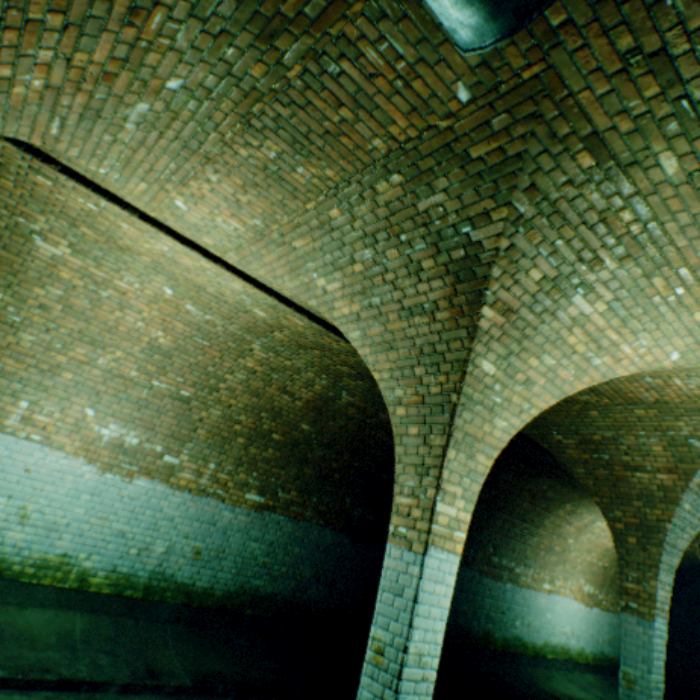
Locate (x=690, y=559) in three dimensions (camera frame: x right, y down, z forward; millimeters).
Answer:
(12426, 7648, 17207)

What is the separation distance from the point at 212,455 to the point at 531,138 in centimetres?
687

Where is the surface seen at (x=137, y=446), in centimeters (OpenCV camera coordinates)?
(-320, 145, 745)

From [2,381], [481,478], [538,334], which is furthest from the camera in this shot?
[2,381]

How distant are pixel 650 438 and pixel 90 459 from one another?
7964 millimetres

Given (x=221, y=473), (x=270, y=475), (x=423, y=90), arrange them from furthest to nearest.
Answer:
1. (x=270, y=475)
2. (x=221, y=473)
3. (x=423, y=90)

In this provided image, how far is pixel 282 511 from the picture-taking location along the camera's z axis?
885cm

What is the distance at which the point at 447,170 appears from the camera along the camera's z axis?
344cm

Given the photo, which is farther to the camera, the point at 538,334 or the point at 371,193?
the point at 538,334

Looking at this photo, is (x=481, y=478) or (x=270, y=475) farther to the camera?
(x=270, y=475)

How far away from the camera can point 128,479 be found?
734cm

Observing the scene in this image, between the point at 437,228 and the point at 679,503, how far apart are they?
19.4 feet

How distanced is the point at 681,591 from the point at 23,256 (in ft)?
76.4

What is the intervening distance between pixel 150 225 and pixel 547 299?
4.13 meters

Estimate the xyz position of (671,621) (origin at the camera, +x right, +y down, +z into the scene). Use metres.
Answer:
(12.38, 10.43, 18.12)

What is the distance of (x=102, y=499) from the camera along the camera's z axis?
710cm

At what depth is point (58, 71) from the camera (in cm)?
299

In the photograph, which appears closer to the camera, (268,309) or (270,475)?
(268,309)

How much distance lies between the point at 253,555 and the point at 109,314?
183 inches

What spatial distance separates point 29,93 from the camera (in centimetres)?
312

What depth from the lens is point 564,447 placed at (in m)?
7.78

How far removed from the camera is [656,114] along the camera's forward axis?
2597 mm

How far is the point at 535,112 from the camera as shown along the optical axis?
286 centimetres
